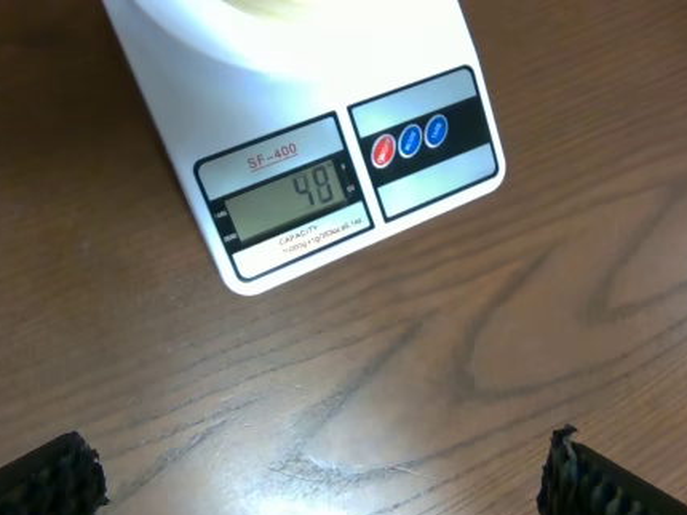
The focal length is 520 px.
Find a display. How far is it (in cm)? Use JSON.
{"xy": [305, 192], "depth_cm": 23.0}
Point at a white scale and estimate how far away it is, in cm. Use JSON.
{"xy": [323, 111], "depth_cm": 22.7}
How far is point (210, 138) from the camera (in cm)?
21.5
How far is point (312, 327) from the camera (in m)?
0.25
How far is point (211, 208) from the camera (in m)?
0.22
